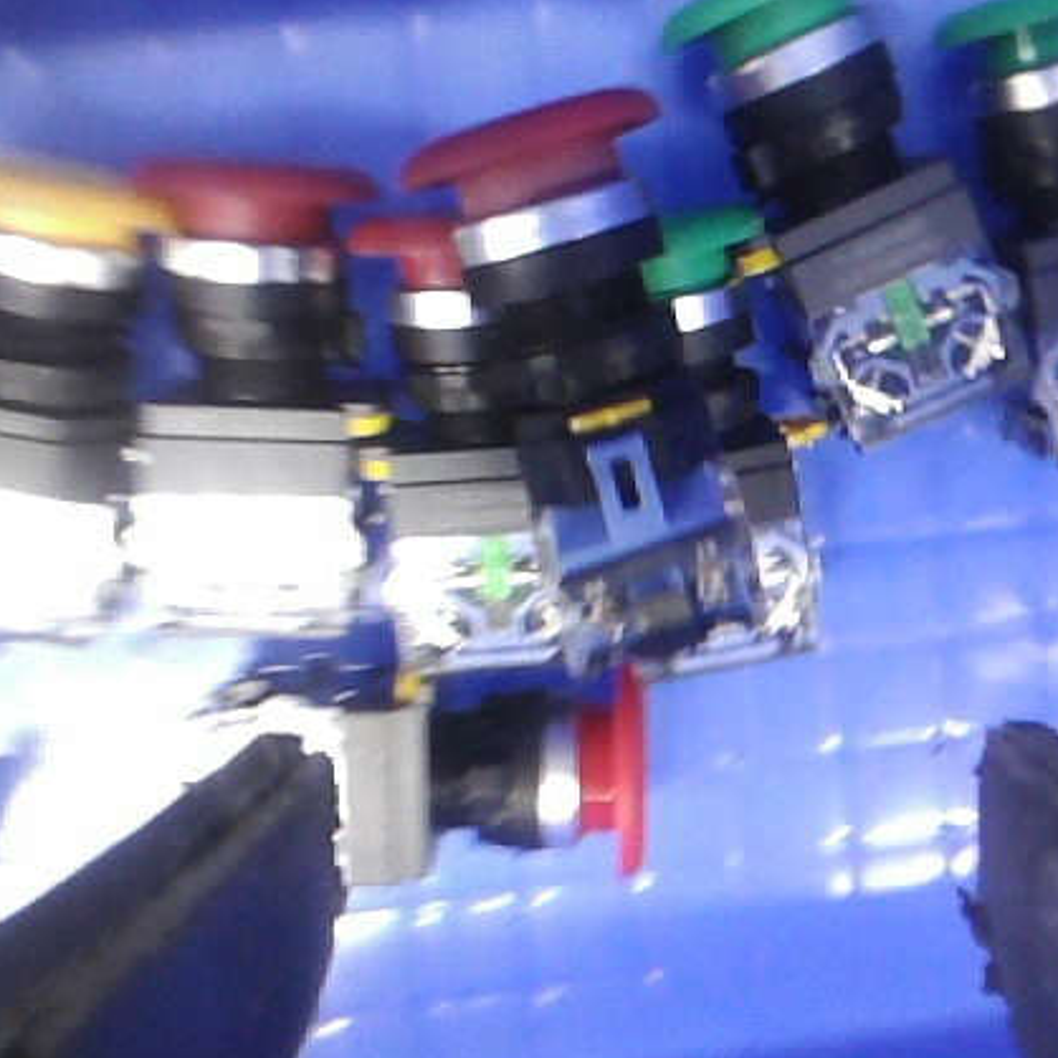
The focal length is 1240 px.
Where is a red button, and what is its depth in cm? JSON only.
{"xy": [527, 158], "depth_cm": 16.9}
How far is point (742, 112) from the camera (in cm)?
20.3
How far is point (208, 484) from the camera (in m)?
0.200
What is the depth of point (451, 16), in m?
0.217
